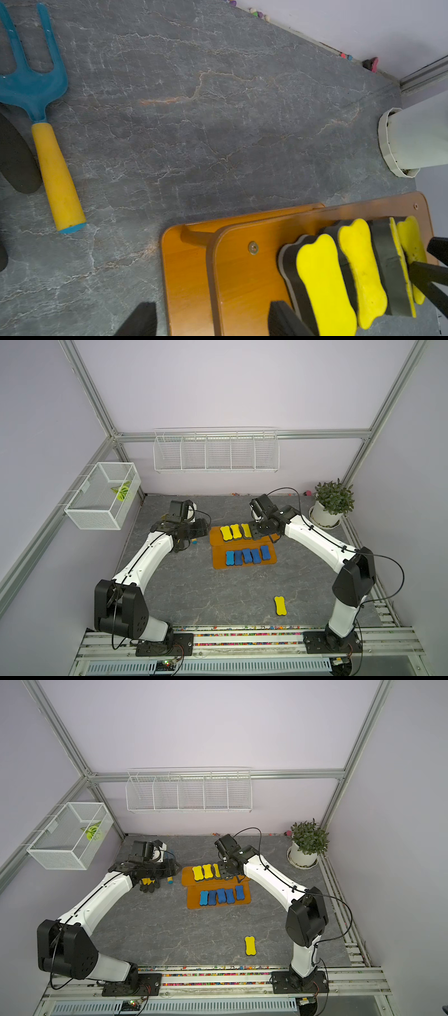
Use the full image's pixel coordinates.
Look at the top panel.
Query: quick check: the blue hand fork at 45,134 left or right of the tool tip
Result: Left
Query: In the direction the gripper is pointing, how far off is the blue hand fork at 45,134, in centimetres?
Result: Approximately 14.5 centimetres
